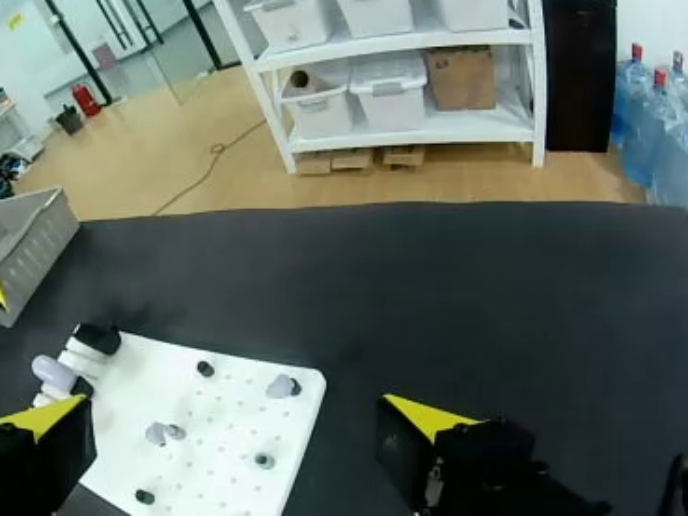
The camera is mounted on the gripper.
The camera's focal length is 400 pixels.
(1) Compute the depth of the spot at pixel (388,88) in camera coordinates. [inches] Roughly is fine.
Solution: 57
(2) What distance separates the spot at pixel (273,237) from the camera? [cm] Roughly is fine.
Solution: 42
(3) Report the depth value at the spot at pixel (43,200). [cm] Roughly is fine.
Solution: 52
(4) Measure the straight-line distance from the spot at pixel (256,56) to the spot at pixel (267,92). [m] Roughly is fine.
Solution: 0.16
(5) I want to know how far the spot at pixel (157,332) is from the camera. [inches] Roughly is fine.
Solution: 14
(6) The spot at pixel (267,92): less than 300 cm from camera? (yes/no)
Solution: Yes.
